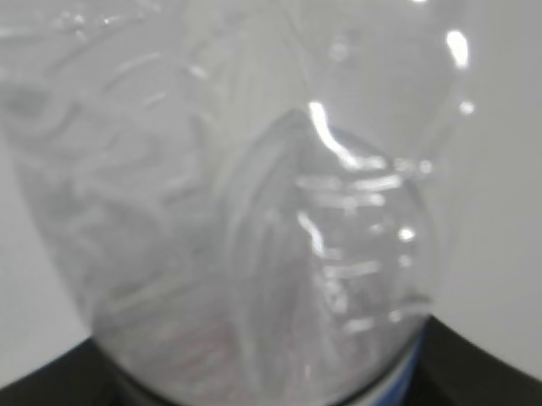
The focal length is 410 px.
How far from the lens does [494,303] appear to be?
0.763ft

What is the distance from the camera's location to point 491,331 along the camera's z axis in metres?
0.23

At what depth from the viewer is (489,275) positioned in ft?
0.78

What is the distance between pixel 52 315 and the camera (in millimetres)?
226

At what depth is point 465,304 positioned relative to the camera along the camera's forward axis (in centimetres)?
23.7

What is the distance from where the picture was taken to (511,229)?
0.798ft

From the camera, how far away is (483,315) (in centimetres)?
23.3
